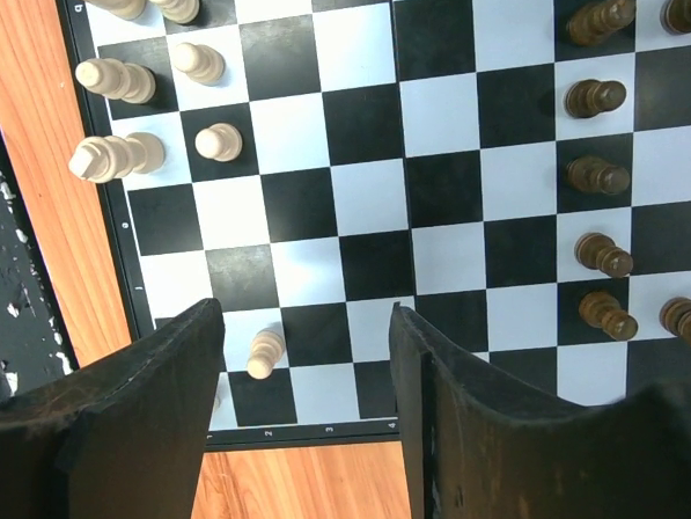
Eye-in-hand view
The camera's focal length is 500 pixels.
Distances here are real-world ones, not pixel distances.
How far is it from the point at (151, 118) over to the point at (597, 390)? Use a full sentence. The point at (151, 118) and the point at (597, 390) sit about 24.3 cm from each other.
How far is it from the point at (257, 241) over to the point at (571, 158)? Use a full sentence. The point at (257, 241) and the point at (571, 158) sit about 14.1 cm from each other.
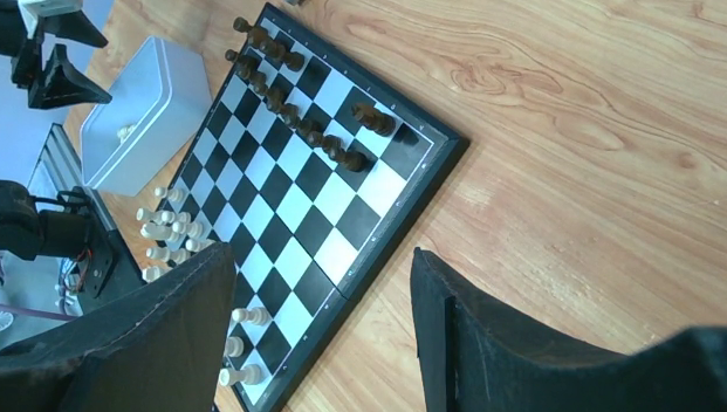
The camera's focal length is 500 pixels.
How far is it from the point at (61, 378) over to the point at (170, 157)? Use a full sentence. The point at (61, 378) and the point at (170, 157) sit about 56.5 cm from each other.
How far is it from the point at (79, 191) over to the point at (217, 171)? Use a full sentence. The point at (79, 191) and the point at (217, 171) sit about 37.4 cm from each other.
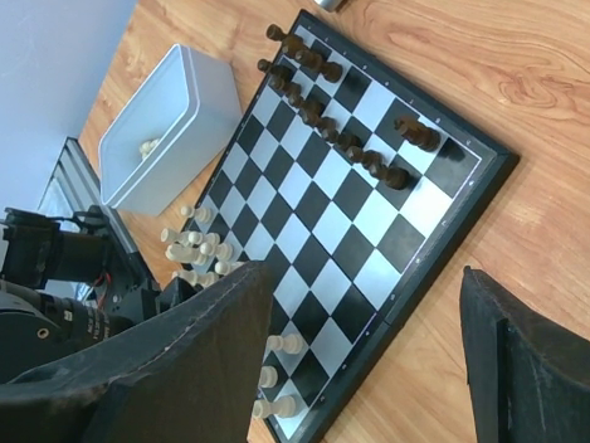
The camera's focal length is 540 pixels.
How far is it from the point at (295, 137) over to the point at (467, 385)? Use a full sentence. The point at (295, 137) and the point at (467, 385) sit about 25.7 cm from each other.
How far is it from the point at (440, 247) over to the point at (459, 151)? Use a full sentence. The point at (440, 247) and the point at (459, 151) sit about 6.5 cm from each other.
